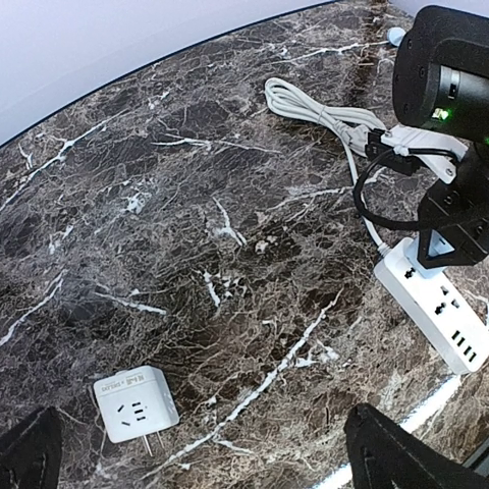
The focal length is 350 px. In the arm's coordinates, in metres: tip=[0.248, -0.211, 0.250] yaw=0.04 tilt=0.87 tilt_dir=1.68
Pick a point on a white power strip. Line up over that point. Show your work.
White power strip: pixel (433, 301)
Spot straight below the gripper: (230, 411)
Gap right in the image: about 0.209 m
Gap up in the image: about 0.083 m
Image right, in the arm's axes = (cos(yaw), sin(yaw)) = (cos(0.04), sin(0.04)) = (0.999, 0.040)
Image up, in the arm's axes = (-sin(yaw), cos(yaw)) = (-0.040, 0.999)
Move = gap right * image right + gap up * image up = 0.209 * (0.999, 0.040) + 0.083 * (-0.040, 0.999) = (0.205, 0.091) m
New position = tip + move = (0.248, -0.211) + (0.205, 0.091) = (0.453, -0.120) m
Length of the move = sqrt(0.205^2 + 0.091^2) = 0.224 m
Already lined up (within 0.02 m)? 0.224 >= 0.02, so no
